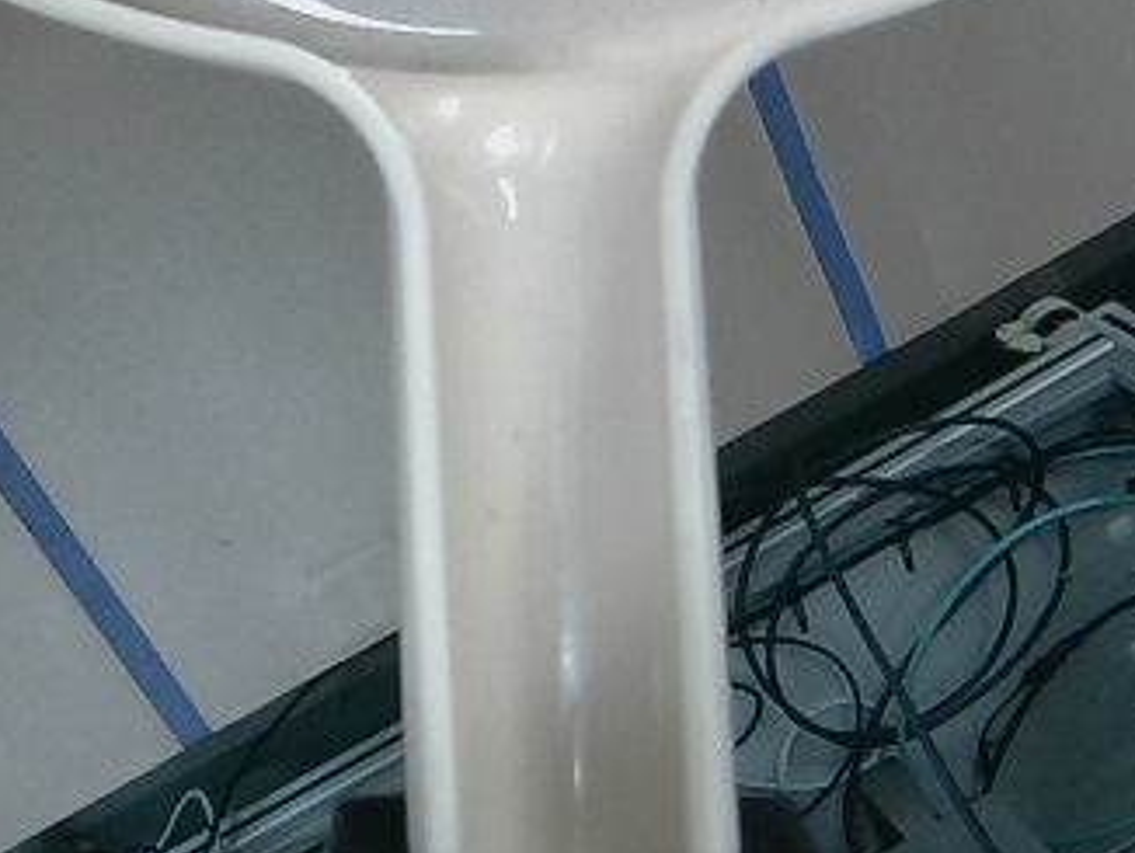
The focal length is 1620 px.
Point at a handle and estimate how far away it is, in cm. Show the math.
Pixel: (569, 799)
Opposite edges: (405, 616), (718, 604)
Span in the image = √((718 − 405)² + (616 − 604)²) = 313 px
True span ≈ 2.8 cm
Distance = focal length × true span ÷ span in the image = 1620 × 2.8 ÷ 313 = 14.5 cm
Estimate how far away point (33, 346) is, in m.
0.466
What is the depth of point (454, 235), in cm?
15.2
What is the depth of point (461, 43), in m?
0.207
